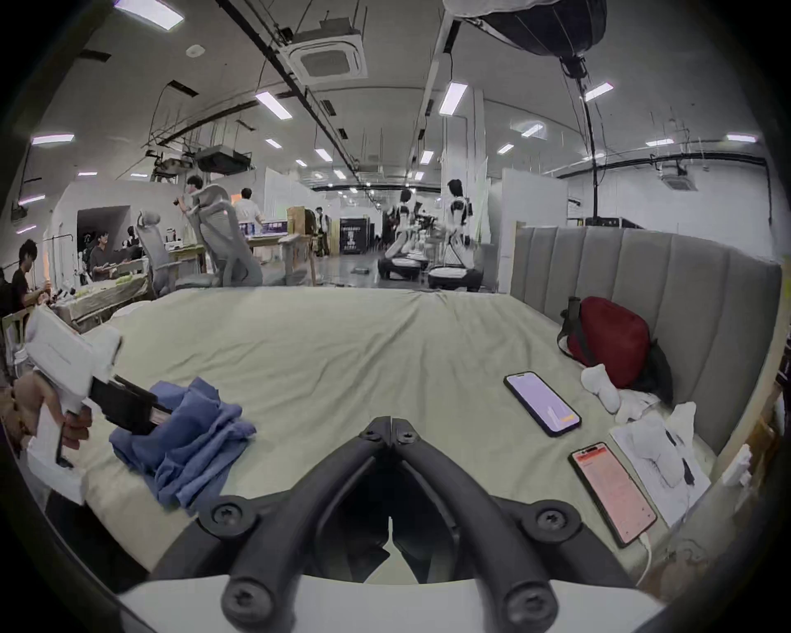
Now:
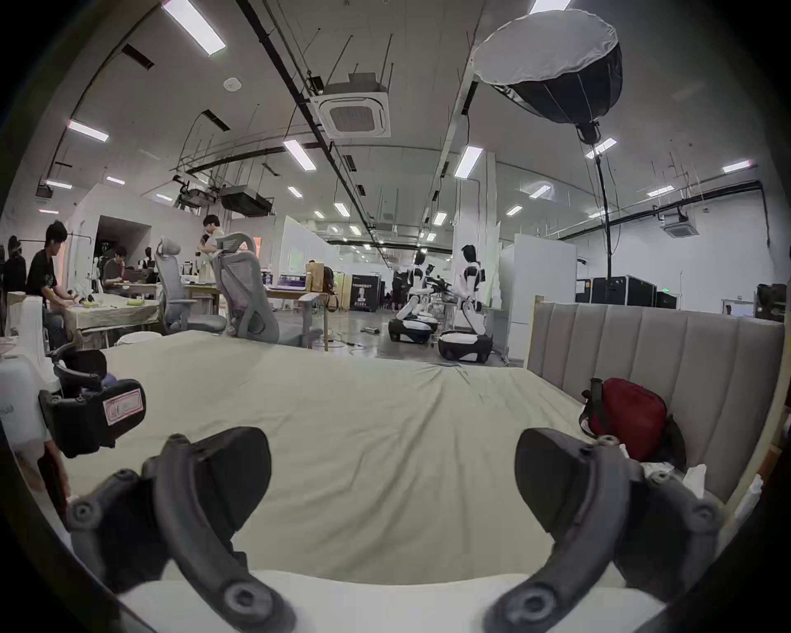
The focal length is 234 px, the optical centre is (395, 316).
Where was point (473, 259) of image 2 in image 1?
[460, 193]
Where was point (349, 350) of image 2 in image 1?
[339, 292]
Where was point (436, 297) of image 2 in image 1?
[426, 235]
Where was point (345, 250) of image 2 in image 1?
[332, 196]
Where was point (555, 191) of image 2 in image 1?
[548, 130]
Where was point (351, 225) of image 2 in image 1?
[335, 169]
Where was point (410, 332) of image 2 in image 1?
[399, 269]
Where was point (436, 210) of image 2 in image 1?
[423, 148]
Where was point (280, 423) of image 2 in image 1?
[253, 347]
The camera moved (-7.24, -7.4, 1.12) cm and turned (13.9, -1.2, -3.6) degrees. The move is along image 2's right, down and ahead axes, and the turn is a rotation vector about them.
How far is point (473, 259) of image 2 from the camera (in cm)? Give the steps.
Same point in image 1: (460, 193)
Lens distortion: too large to triangulate
Estimated depth: about 296.3 cm
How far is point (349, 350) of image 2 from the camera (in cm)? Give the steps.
Same point in image 1: (339, 292)
Lens distortion: small
Without the rotation = (339, 292) rotated by (-13.9, 1.2, 3.6) degrees = (344, 346)
Disparity in x = 344 - 349 = -5 px, too small to triangulate
Estimated depth: about 303.2 cm
